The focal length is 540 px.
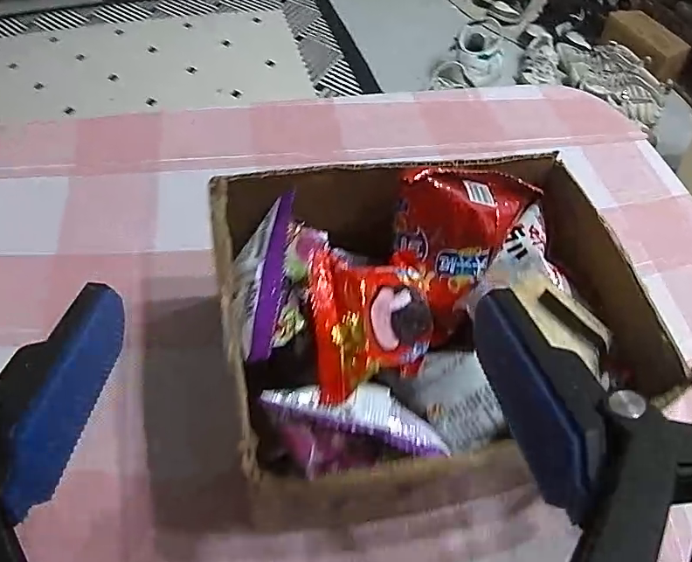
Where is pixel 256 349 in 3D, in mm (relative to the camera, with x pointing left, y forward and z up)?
(44, 269, -35)

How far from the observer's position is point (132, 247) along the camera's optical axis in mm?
405

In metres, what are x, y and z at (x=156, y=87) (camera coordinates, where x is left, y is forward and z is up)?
(0.555, 1.423, 0.551)

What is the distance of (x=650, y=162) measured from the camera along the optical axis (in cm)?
57.1

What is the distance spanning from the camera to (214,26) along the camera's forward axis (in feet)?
5.424

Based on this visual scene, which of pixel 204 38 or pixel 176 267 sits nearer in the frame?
pixel 176 267

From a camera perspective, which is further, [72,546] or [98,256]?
[98,256]

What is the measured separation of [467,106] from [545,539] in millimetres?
453

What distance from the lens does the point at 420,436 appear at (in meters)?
0.284

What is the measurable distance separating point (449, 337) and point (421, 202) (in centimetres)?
8.5

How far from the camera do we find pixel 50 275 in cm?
37.9

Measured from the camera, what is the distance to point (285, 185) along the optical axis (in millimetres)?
312

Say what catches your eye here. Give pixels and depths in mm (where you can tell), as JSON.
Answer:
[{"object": "dotted rug", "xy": [8, 88], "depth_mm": 1338}, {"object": "red packet", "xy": [375, 315], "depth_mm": 293}, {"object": "open cardboard box", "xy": [619, 263], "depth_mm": 306}, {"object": "pink check cloth", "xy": [51, 211], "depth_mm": 410}, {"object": "big red bag", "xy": [453, 211]}]

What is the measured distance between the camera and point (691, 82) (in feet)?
5.660

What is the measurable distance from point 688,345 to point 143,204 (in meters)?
0.511

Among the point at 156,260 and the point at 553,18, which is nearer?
the point at 156,260

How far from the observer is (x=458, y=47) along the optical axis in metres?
1.559

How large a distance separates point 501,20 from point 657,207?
1696 mm
